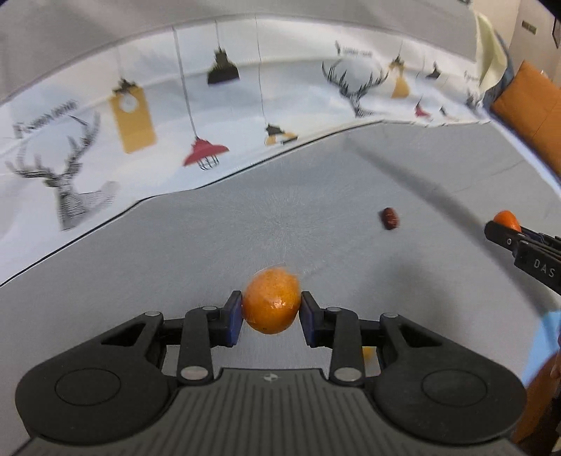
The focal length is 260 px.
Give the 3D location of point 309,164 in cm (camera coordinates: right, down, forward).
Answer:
(5.8, -11.2, 41.0)

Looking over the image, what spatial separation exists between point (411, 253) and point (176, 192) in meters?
0.34

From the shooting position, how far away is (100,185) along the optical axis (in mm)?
352

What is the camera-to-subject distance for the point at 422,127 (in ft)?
1.73

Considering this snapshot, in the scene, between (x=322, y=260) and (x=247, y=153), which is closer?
(x=322, y=260)

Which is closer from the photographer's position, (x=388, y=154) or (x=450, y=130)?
(x=388, y=154)

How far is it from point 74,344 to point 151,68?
408 millimetres

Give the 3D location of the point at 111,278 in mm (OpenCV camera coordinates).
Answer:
(-199, 55, 274)

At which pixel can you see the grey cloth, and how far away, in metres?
(210, 246), 0.312 metres

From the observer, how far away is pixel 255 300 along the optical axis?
0.13 m

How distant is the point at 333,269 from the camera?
0.30 meters

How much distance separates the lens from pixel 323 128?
467 millimetres

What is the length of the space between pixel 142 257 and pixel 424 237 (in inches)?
15.09

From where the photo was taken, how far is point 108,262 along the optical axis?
11.26 inches

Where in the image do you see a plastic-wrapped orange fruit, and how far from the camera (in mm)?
(271, 304), 123 mm

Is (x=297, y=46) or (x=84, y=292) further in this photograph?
(x=297, y=46)

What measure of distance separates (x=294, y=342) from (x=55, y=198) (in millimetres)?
428

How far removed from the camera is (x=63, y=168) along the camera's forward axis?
1.077ft

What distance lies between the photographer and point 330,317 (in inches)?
4.02
